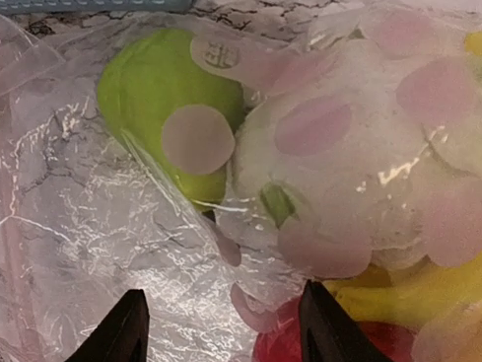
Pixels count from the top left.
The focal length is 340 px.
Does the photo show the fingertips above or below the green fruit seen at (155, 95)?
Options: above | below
below
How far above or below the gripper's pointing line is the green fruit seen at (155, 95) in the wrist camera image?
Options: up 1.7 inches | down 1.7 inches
up 1.7 inches
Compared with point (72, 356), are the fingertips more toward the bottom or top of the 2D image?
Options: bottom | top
top
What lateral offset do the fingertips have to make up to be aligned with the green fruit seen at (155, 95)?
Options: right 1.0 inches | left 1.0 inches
left 1.0 inches
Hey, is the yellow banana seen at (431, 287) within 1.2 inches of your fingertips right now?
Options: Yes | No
No
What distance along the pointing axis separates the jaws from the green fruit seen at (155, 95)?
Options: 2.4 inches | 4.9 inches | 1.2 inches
2.4 inches
